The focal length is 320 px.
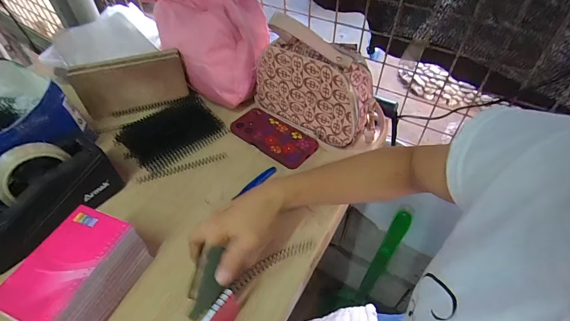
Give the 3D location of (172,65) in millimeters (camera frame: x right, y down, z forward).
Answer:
(-221, -186, 621)

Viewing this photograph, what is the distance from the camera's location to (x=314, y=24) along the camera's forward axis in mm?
636

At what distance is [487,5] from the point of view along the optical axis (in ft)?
1.569

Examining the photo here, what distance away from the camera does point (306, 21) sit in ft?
2.182

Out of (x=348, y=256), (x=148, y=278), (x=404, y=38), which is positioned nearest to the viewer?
(x=148, y=278)

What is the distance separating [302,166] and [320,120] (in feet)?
0.303

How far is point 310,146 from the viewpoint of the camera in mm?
587

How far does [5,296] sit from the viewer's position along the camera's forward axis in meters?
0.324

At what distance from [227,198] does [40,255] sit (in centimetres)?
25.2

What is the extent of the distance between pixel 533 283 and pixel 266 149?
0.446m

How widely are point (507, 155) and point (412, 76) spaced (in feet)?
1.303

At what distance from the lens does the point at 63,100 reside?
0.525 metres

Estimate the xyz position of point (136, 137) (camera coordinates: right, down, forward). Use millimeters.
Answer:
(-296, -46, 631)

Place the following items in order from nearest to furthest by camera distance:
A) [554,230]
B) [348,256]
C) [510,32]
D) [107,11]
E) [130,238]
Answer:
[554,230]
[130,238]
[510,32]
[107,11]
[348,256]

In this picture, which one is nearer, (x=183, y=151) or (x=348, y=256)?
(x=183, y=151)

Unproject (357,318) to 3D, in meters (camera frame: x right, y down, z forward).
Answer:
(0.125, 0.272, 0.539)

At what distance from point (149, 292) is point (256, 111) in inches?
15.29

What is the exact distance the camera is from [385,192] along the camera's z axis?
420 millimetres

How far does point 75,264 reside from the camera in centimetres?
35.0

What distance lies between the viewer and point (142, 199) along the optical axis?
0.509 meters

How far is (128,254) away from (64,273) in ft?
0.221

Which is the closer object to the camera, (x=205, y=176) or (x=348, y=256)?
(x=205, y=176)

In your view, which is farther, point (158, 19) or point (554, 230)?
point (158, 19)
